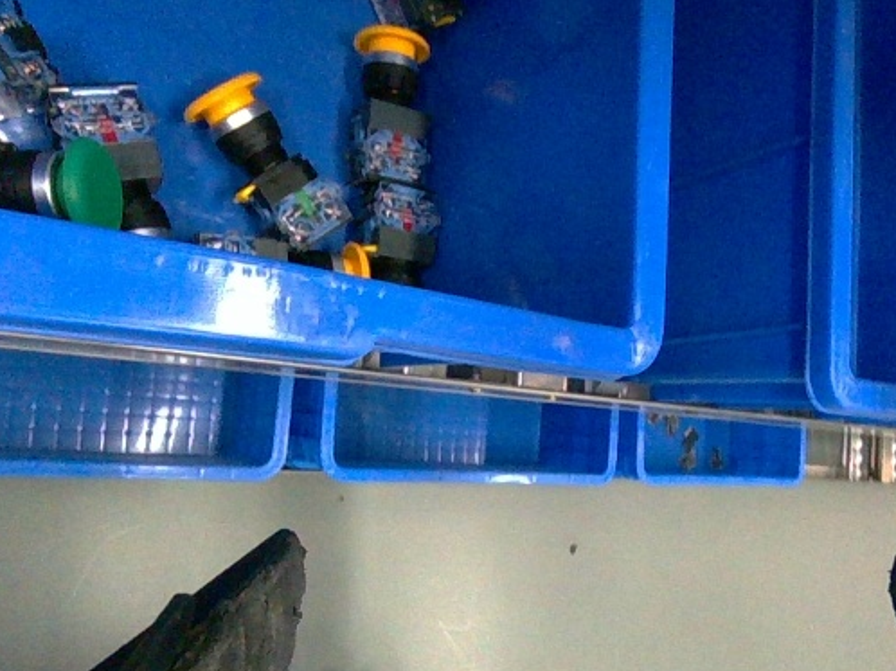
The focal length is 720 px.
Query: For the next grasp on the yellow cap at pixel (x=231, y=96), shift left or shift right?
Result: left
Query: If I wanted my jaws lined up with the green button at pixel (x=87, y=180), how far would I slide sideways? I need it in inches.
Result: 6.7 inches to the left
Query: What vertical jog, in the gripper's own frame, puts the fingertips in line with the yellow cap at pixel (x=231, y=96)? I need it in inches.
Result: 1.1 inches up
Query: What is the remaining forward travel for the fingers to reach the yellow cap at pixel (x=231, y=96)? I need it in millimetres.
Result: 270 millimetres
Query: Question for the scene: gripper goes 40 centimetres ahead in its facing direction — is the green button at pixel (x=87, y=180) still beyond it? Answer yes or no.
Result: no
